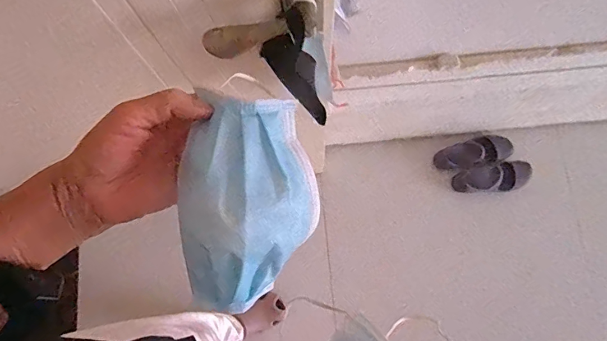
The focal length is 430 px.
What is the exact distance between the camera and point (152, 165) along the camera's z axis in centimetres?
30.2

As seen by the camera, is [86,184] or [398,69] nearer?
[86,184]

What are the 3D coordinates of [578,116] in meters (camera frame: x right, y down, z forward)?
(0.839, -0.163, 1.308)

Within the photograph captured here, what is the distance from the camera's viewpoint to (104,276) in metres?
1.214

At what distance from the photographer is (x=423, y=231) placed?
137.0 cm

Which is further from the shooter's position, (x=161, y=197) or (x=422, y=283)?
(x=422, y=283)

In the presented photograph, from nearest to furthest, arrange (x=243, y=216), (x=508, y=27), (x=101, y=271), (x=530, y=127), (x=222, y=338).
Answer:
(x=243, y=216) → (x=508, y=27) → (x=222, y=338) → (x=101, y=271) → (x=530, y=127)

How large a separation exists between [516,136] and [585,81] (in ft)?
0.887

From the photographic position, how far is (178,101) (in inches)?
11.46

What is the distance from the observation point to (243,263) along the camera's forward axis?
0.286m

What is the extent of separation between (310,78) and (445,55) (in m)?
0.531

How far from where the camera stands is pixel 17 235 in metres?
0.296

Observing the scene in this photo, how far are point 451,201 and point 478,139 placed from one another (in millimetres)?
213

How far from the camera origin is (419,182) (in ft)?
4.524

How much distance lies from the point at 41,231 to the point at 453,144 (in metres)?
1.235

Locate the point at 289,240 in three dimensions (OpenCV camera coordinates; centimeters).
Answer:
(-1.0, 4.9, 30.2)

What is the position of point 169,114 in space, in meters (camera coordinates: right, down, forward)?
(-0.091, -0.038, 0.293)

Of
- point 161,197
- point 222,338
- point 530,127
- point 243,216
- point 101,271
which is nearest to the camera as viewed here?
point 243,216

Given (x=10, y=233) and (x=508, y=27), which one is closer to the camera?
(x=10, y=233)

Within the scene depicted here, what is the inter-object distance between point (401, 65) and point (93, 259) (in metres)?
0.992

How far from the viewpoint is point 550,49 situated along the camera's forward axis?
3.025 feet

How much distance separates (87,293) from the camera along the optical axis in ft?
3.905

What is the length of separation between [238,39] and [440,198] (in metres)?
1.074
